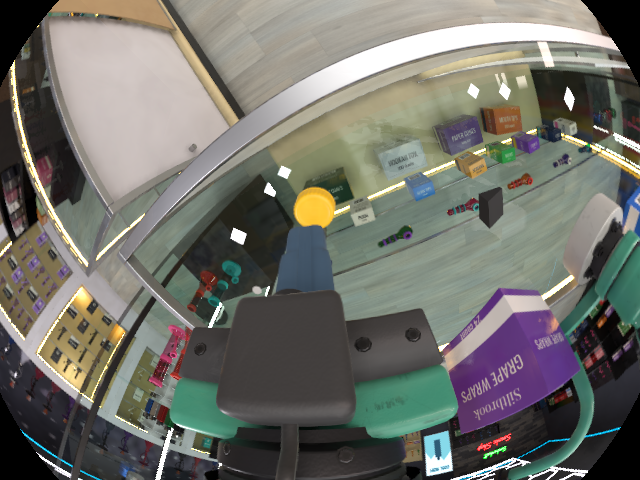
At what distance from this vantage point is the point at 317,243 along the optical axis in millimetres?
106

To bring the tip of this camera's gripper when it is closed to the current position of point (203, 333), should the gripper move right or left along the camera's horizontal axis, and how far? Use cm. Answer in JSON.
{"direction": "left", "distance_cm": 3.1}

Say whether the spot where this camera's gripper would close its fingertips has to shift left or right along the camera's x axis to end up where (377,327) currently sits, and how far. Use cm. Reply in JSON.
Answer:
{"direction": "right", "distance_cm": 2.4}

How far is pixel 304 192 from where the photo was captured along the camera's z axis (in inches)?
6.13

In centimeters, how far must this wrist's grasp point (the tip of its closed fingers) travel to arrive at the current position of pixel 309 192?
4.2

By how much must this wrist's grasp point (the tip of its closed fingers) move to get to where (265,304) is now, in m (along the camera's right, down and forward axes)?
(-0.005, 0.016, -0.082)

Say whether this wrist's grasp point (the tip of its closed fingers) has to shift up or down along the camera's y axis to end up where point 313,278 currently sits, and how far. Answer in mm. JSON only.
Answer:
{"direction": "down", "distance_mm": 17}

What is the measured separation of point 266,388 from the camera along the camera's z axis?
0.097 feet

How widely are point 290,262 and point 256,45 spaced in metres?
1.242

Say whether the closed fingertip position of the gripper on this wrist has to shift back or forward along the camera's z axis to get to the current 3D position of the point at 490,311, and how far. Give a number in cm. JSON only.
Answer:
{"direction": "forward", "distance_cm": 8.7}

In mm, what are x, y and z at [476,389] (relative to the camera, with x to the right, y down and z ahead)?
(216, 206, 186)

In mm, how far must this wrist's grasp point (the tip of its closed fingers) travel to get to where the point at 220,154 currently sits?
99

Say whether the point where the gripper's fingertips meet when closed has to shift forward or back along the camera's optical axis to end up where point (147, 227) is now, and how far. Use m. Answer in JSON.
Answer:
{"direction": "forward", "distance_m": 0.065}

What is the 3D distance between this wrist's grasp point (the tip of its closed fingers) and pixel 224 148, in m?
0.098

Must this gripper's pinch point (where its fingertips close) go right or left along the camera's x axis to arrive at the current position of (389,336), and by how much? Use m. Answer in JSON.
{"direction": "right", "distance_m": 0.027}

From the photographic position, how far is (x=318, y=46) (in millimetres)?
750

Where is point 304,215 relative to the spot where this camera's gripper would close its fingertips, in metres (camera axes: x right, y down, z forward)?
(-0.004, -0.017, 0.032)

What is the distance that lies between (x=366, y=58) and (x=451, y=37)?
0.232ft

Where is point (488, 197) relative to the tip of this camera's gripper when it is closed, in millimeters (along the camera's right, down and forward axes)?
(149, -35, 10)

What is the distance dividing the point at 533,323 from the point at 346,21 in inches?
50.86
